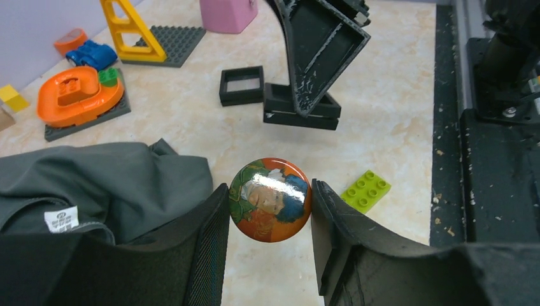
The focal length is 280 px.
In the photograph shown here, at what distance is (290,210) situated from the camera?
0.135m

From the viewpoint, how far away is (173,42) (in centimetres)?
55.4

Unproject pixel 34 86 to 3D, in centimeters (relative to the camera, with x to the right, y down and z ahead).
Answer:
(-45.9, -12.7, 52.0)

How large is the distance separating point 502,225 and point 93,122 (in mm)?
550

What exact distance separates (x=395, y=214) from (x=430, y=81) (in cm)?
24.2

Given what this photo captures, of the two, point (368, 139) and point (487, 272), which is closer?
point (487, 272)

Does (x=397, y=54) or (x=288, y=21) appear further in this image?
(x=397, y=54)

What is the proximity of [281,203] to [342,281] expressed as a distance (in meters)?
0.053

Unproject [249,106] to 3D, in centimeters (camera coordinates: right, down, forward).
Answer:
(-3.8, -7.2, 42.6)

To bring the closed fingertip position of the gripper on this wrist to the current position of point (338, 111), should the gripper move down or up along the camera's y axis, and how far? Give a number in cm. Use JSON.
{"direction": "up", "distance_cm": 5.7}

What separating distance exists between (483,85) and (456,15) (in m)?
0.241

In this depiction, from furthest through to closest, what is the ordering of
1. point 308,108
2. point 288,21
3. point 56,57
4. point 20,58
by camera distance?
point 56,57, point 20,58, point 308,108, point 288,21

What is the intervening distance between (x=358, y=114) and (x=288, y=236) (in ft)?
0.967

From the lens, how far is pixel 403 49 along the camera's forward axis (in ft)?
1.576

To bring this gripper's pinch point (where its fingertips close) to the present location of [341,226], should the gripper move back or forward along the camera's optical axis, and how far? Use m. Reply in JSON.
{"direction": "back", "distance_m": 0.059}

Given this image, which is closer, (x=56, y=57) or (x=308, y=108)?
(x=308, y=108)

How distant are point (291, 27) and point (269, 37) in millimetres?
358

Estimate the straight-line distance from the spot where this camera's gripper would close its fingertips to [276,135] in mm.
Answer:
238

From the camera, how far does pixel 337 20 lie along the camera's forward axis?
211 millimetres

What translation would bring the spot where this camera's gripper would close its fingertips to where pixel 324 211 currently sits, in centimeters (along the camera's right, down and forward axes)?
(2.0, 0.4, -3.9)

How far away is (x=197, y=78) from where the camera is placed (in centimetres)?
48.4

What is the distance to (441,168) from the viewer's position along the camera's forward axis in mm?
345

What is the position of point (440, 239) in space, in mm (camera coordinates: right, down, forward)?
(178, 92, 291)

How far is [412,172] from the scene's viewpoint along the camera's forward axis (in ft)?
1.073

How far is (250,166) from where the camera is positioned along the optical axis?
5.64 inches

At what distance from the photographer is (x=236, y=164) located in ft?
1.175

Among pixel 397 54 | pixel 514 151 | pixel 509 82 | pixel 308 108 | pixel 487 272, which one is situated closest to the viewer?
pixel 487 272
